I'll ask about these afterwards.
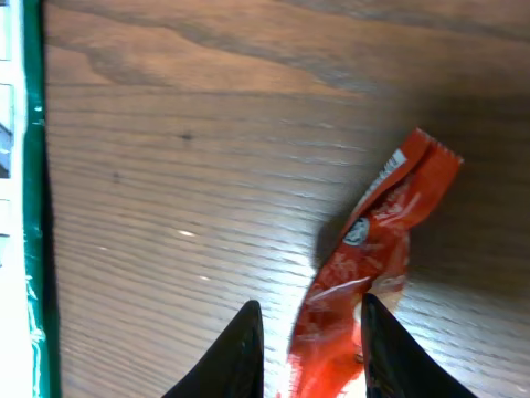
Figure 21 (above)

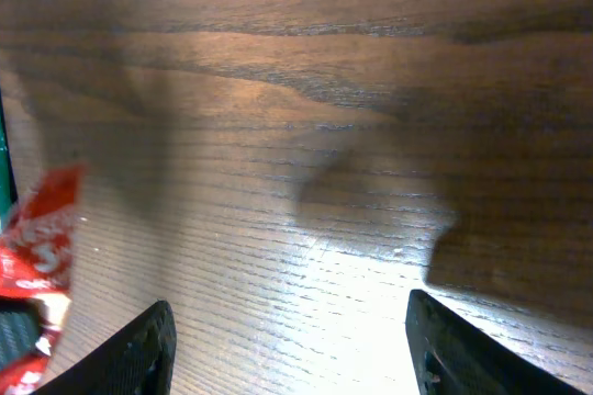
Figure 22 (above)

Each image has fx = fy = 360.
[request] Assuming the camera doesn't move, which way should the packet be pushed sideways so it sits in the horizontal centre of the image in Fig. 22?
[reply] Right
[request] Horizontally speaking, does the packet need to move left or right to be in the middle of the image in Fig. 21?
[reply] Left
